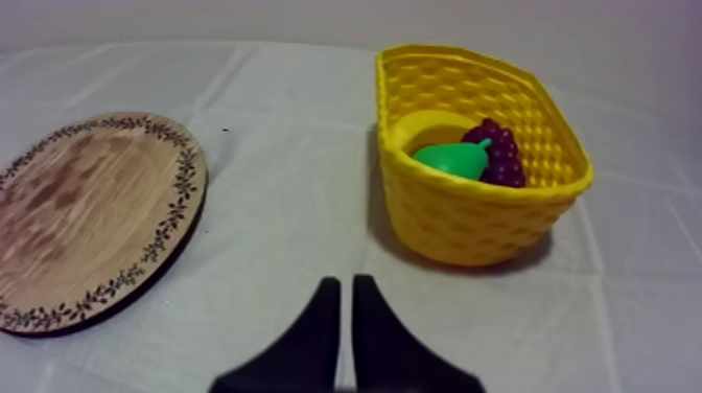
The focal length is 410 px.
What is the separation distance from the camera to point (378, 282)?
12.37 inches

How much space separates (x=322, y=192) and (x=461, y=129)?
0.547 ft

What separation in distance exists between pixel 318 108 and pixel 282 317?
0.902 ft

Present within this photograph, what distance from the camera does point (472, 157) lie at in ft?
1.150

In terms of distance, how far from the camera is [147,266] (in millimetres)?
288

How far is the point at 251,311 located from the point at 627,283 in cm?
34.7

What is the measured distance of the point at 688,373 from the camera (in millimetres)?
260

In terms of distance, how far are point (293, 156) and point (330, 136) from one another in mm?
52

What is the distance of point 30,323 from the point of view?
23.3cm

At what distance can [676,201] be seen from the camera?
0.432 metres

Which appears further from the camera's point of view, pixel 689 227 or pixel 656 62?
pixel 656 62

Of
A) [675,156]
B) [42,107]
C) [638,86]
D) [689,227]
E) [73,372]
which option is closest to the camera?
[73,372]

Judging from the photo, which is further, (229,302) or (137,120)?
(137,120)

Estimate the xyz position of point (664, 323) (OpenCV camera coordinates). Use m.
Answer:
(0.293, 0.122, 0.300)

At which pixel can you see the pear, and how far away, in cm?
(451, 157), 34.6 cm

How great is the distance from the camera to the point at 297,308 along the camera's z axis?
0.291 m

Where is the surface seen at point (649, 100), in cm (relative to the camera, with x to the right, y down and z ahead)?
(51.9, -17.6, 58.6)

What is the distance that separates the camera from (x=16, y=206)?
1.055 ft
